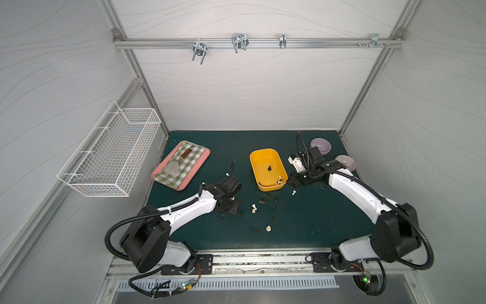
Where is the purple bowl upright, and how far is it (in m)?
(323, 146), 1.120 m
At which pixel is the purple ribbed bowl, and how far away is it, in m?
(349, 163), 1.045 m
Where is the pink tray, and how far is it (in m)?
(205, 155), 1.109 m
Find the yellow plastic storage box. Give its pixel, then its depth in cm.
(270, 173), 104.2 cm
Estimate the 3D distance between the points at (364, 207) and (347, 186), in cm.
6.9
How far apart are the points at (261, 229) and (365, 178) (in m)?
0.69
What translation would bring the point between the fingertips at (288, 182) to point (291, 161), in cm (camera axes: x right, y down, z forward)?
0.5, -10.0, -4.7
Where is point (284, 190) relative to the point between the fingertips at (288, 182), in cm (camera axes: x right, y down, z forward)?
0.3, 6.2, 10.3
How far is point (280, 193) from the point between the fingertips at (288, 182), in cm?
12.5
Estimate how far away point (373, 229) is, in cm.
46.1
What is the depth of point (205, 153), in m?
1.11
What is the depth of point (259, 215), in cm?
88.8
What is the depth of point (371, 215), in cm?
47.6
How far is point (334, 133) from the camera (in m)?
1.26
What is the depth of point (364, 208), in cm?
49.9
